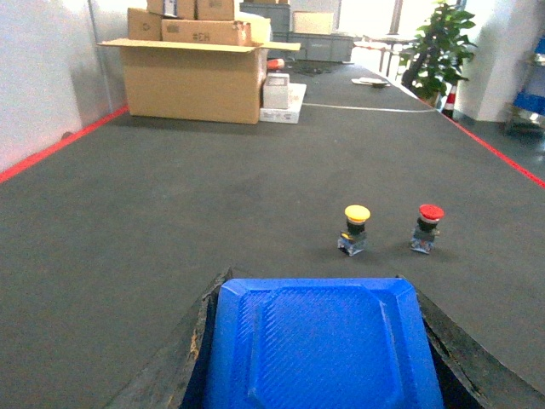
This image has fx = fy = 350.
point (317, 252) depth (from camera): 57.9 cm
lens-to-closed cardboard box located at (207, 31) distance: 110.8 cm
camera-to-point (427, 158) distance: 101.5 cm
